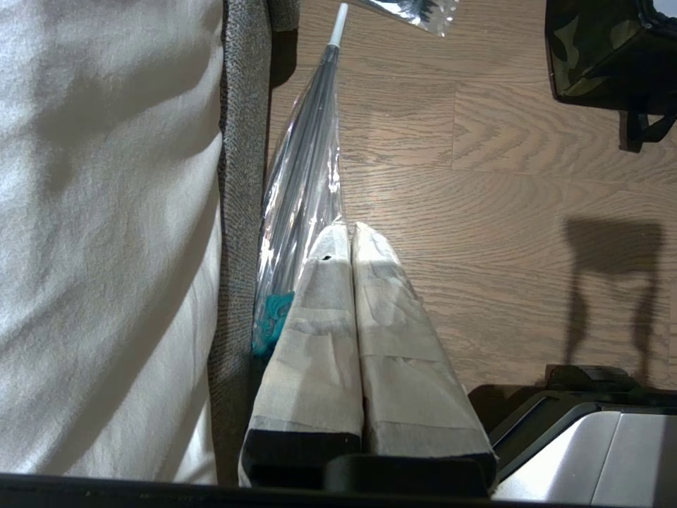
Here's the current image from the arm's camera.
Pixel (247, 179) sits 0.413 m from the camera.
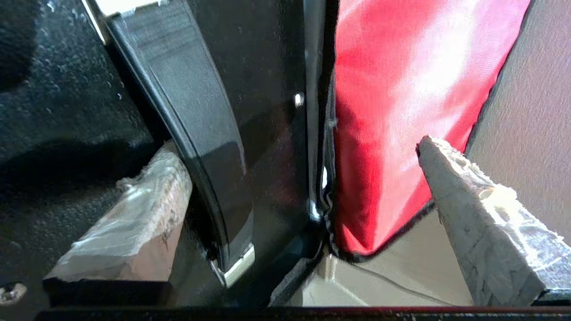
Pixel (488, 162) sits 0.290 m from the camera.
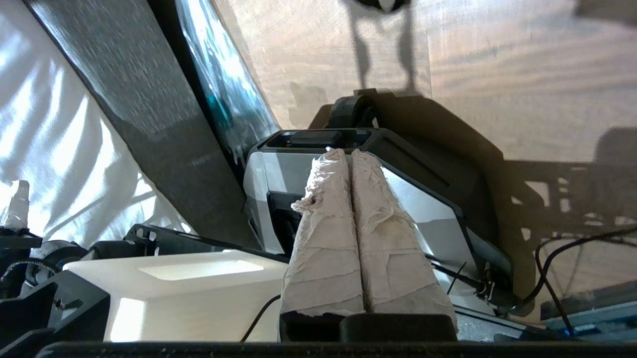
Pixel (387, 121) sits 0.687 m from the camera.
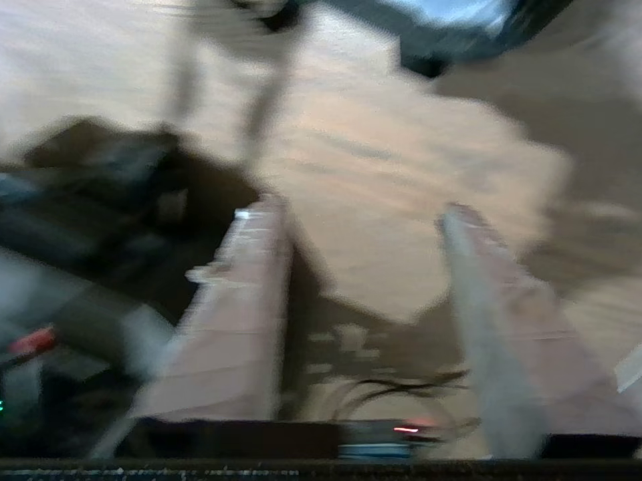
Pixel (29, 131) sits 0.556 m from the camera.
